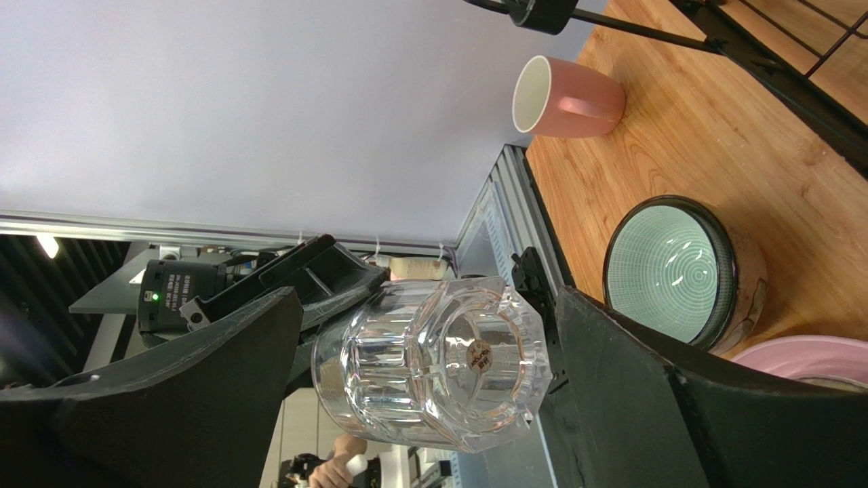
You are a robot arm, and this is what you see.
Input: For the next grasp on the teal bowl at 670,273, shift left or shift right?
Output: Right.
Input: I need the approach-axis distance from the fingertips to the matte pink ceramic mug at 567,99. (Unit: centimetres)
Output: 31.3 centimetres.
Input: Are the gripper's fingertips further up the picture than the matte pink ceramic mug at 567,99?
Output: No.
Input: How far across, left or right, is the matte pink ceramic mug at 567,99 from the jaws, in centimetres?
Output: Right by 14.2 centimetres.
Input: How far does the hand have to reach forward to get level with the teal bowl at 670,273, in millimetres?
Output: 124 millimetres.
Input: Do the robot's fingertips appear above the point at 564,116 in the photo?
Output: No.
